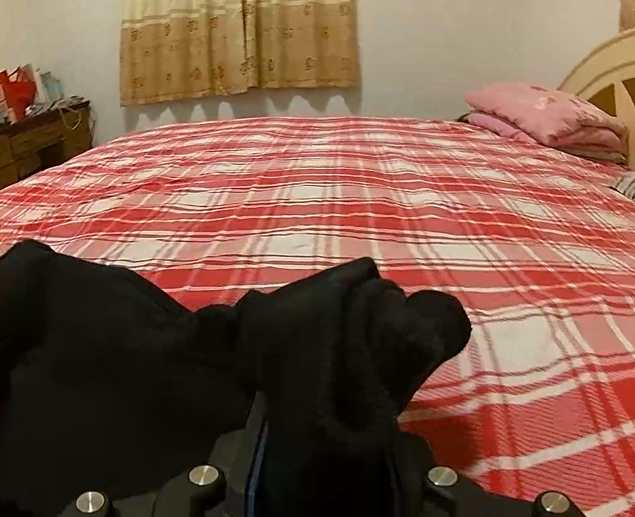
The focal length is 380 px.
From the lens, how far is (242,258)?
357 mm

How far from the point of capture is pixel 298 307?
12.0 cm

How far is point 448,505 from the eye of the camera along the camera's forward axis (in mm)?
62

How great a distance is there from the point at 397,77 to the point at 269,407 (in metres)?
2.339

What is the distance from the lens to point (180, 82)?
6.930ft

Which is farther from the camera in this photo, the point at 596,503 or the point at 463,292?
the point at 463,292

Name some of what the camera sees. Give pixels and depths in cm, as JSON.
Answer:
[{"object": "pants", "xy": [97, 372], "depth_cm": 13.5}, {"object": "bed", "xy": [439, 223], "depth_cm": 42.9}]

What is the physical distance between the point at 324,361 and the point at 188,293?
22.9 centimetres

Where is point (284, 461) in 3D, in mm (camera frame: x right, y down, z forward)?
(-8, 48, 83)

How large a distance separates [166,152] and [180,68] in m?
1.579

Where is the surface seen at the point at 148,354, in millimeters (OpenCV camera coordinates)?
(-66, 36, 135)

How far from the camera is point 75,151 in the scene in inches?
82.63

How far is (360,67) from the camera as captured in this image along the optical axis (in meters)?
2.079

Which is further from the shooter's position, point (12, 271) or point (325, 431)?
point (12, 271)

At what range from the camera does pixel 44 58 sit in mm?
2025

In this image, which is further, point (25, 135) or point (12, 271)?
point (25, 135)

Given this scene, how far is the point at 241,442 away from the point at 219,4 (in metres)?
2.472

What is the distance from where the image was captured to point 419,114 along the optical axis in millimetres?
2164
